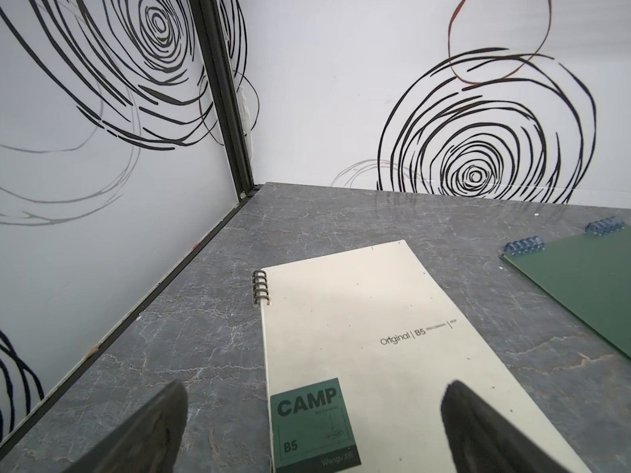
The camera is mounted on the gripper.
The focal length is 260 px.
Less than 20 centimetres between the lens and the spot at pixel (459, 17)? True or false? False.
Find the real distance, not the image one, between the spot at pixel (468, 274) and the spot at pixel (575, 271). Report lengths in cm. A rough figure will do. 11 centimetres.
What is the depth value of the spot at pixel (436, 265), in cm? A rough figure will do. 31 centimetres.
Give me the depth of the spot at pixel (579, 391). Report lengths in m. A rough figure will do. 0.20 metres.
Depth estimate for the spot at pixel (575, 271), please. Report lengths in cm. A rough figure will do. 29 centimetres.
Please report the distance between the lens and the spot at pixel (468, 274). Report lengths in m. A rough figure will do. 0.30 metres.
